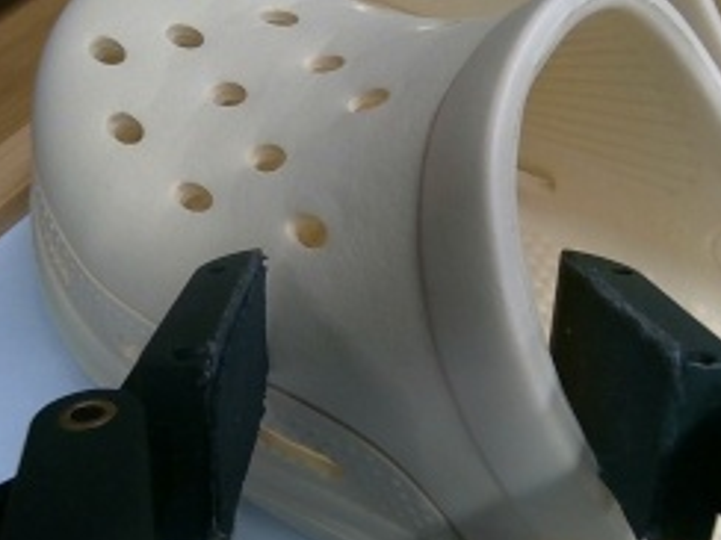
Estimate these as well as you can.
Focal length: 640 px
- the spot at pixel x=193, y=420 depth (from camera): 7.0 cm
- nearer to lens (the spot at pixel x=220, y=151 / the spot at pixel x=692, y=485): the spot at pixel x=692, y=485
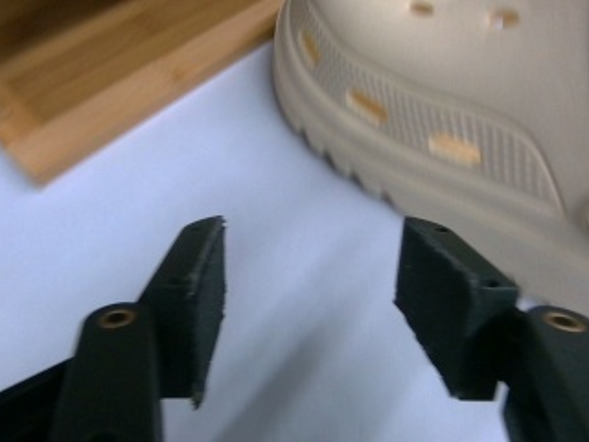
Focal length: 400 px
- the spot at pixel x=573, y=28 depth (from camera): 11.1 cm
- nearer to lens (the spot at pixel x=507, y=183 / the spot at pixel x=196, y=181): the spot at pixel x=507, y=183
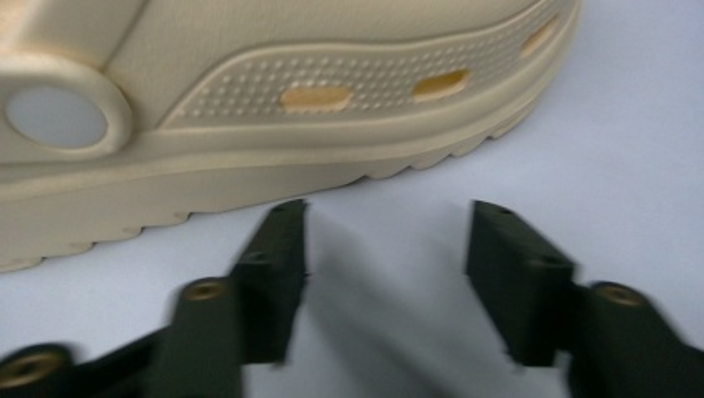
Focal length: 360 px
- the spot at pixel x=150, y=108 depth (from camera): 9.0 cm
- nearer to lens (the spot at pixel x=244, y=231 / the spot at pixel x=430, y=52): the spot at pixel x=430, y=52
